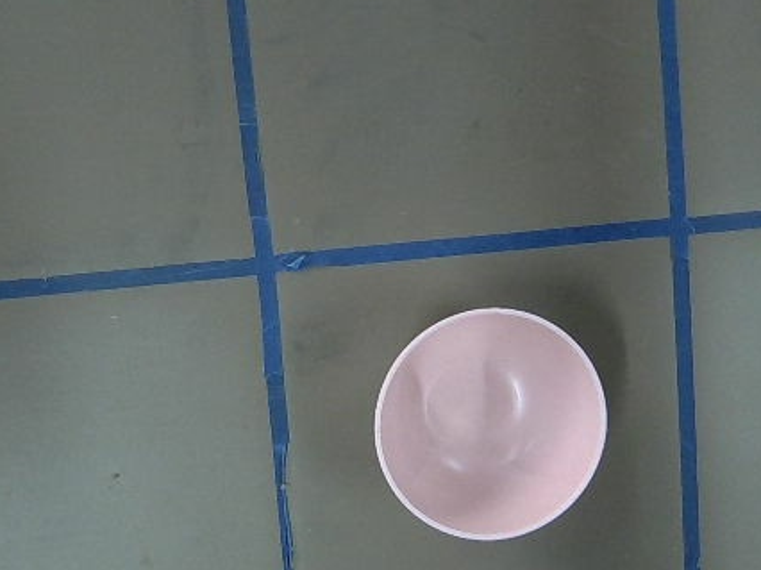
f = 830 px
gripper opening for the bowl near <490, 420>: 11.9 centimeters
the bowl near <490, 420> distance from viewpoint: 46.8 centimeters
